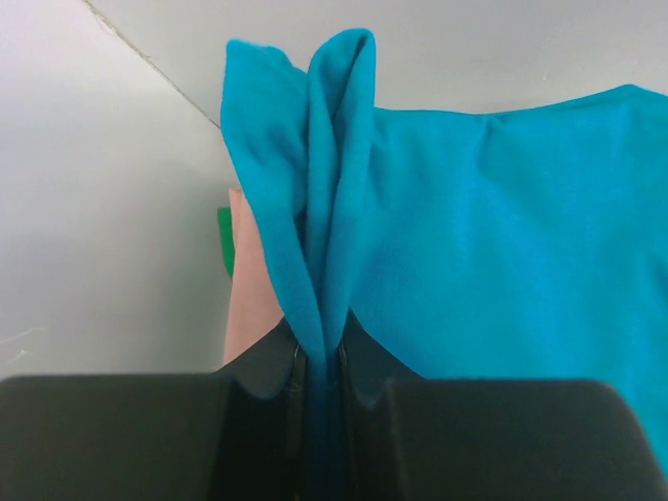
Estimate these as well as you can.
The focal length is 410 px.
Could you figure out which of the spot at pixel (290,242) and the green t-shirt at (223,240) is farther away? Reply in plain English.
Of the two, the spot at pixel (290,242) and the green t-shirt at (223,240), the farther is the green t-shirt at (223,240).
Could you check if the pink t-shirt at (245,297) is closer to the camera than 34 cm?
Yes
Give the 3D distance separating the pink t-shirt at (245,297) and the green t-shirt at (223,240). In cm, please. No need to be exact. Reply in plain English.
From the pink t-shirt at (245,297) to the green t-shirt at (223,240) it is 8 cm.
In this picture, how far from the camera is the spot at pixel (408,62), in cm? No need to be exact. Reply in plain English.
Relative to the camera, the spot at pixel (408,62) sits at a depth of 22 cm.
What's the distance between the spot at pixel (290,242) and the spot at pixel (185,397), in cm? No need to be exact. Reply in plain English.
The distance from the spot at pixel (290,242) to the spot at pixel (185,397) is 8 cm.
